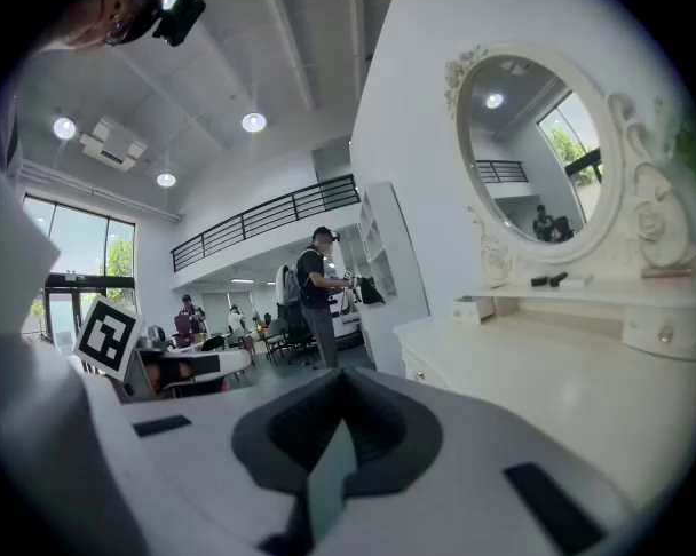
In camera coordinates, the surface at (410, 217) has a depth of 1.39 metres.
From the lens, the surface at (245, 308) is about 5.07 metres away.
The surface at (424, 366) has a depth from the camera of 0.41 metres.
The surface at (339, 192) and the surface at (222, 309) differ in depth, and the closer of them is the surface at (339, 192).
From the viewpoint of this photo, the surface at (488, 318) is 0.48 metres away.
